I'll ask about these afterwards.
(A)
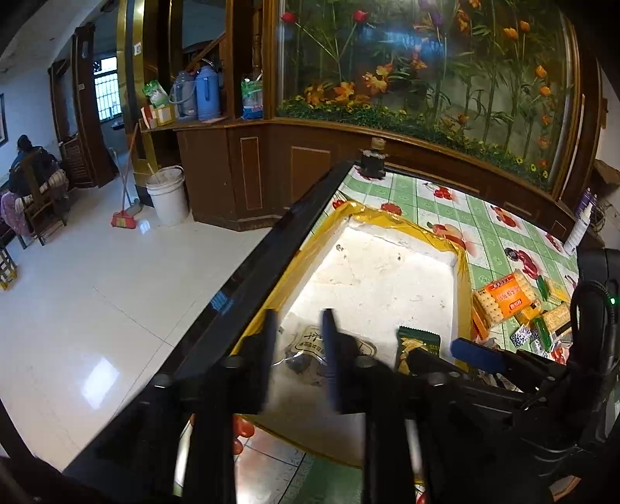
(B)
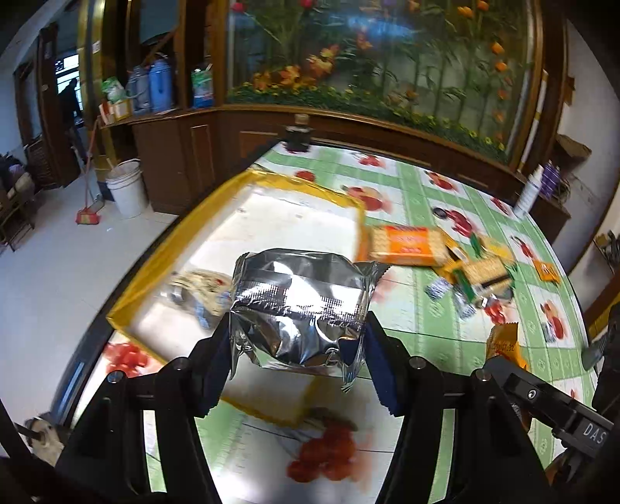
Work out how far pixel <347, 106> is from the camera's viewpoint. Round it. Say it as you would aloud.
One hundred seven centimetres
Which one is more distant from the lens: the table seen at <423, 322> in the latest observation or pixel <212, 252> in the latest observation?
Pixel <212, 252> in the latest observation
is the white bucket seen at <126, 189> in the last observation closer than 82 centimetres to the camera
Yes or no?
No
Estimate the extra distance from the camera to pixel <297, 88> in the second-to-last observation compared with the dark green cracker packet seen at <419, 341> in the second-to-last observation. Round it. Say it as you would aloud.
Ninety centimetres
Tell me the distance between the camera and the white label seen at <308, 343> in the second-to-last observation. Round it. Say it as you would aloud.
Eighteen centimetres
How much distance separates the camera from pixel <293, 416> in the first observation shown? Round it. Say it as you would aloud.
Sixteen centimetres
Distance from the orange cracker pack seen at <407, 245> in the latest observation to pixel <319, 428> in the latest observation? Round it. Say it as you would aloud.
Twenty-three centimetres
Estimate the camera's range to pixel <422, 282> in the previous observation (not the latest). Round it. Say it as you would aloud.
Twenty-eight centimetres
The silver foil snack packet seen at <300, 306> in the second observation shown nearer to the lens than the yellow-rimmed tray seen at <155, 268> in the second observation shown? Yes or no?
Yes
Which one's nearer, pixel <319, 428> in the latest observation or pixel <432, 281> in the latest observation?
Pixel <319, 428> in the latest observation
